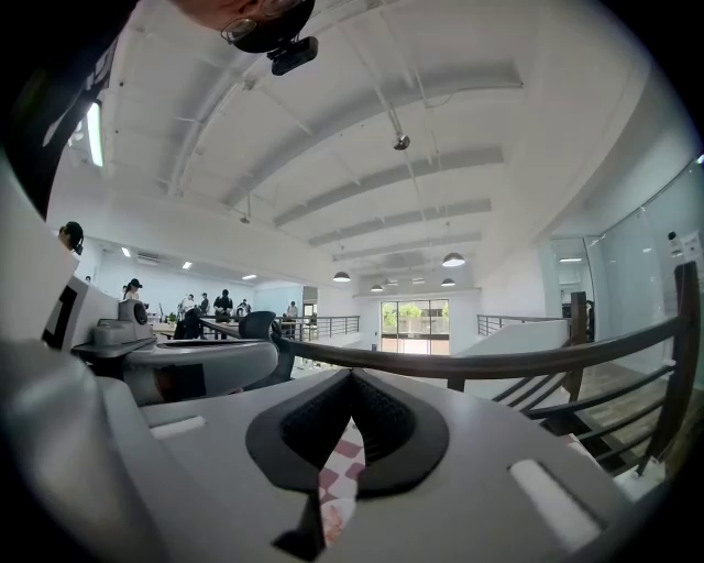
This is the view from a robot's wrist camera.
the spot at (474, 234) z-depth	395 centimeters
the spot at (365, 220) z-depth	418 centimeters
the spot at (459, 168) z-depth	225 centimeters
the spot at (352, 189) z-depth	310 centimeters
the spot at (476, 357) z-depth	44 centimeters
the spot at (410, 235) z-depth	449 centimeters
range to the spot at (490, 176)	226 centimeters
